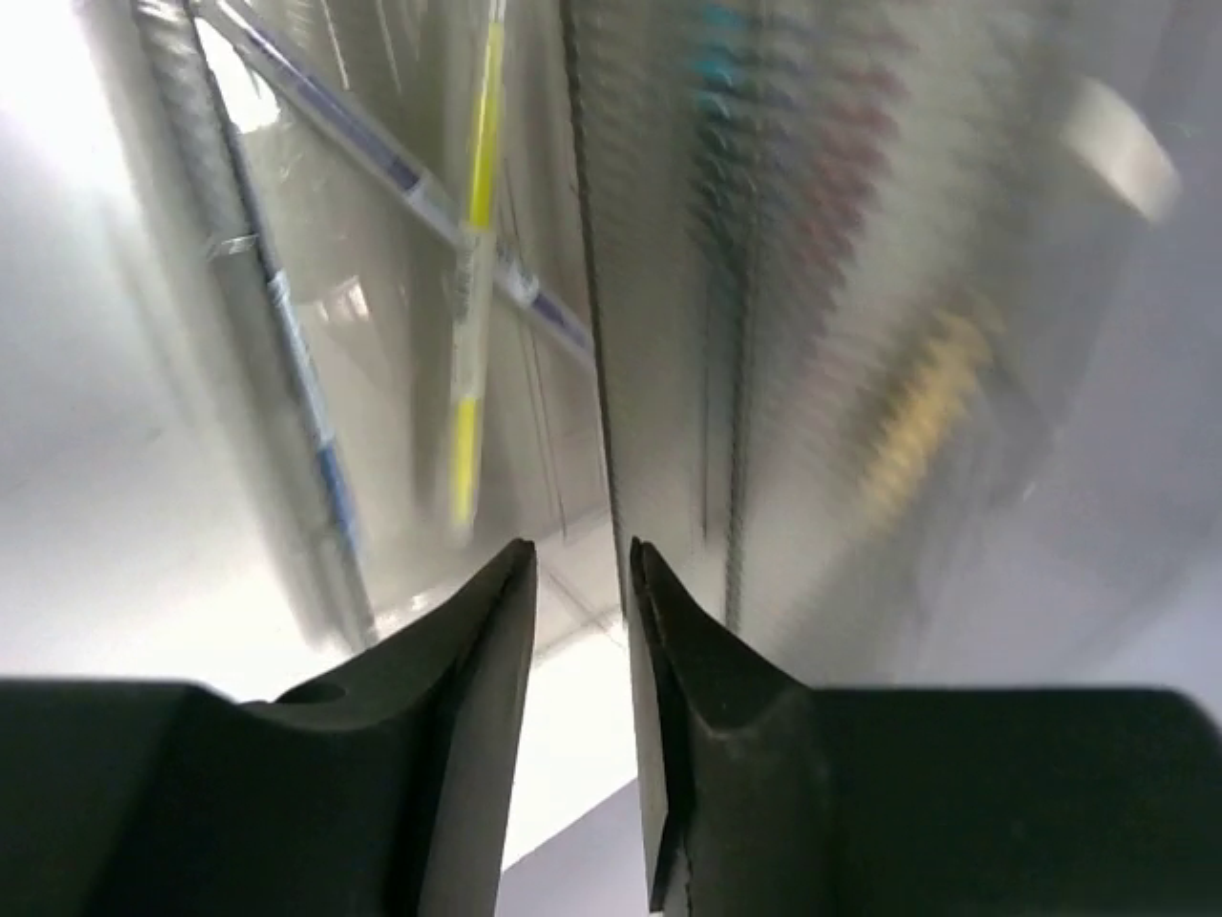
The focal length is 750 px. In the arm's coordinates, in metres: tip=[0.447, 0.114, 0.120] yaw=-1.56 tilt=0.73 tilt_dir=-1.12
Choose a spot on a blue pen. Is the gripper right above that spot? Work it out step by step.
Blue pen: at (363, 144)
Going straight down, the gripper lands at: (362, 365)
Gap right in the image ≈ 0.011 m
Gap up in the image ≈ 0.060 m
Image right, in the arm's axes = (cos(yaw), sin(yaw)) = (cos(-1.56), sin(-1.56)) = (0.011, -1.000)
Image up, in the arm's axes = (-sin(yaw), cos(yaw)) = (1.000, 0.011)
Move = gap right × image right + gap up × image up = 0.011 × (0.011, -1.000) + 0.060 × (1.000, 0.011) = (0.060, -0.010) m
New position = tip + move = (0.447, 0.114) + (0.060, -0.010) = (0.507, 0.104) m
Length of the move = √(0.060² + (-0.010)²) = 0.061 m
Lined up (within 0.02 m)? 0.061 ≥ 0.02, so no
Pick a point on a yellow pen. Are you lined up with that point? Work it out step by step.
Yellow pen: at (468, 289)
Going straight down, the gripper lands at: (362, 365)
Gap right in the image ≈ 0.035 m
Gap up in the image ≈ 0.016 m
Image right, in the arm's axes = (cos(yaw), sin(yaw)) = (cos(-1.56), sin(-1.56)) = (0.011, -1.000)
Image up, in the arm's axes = (-sin(yaw), cos(yaw)) = (1.000, 0.011)
Move = gap right × image right + gap up × image up = 0.035 × (0.011, -1.000) + 0.016 × (1.000, 0.011) = (0.016, -0.035) m
New position = tip + move = (0.447, 0.114) + (0.016, -0.035) = (0.463, 0.079) m
Length of the move = √(0.016² + (-0.035)²) = 0.038 m
Lined up (within 0.02 m)? 0.038 ≥ 0.02, so no
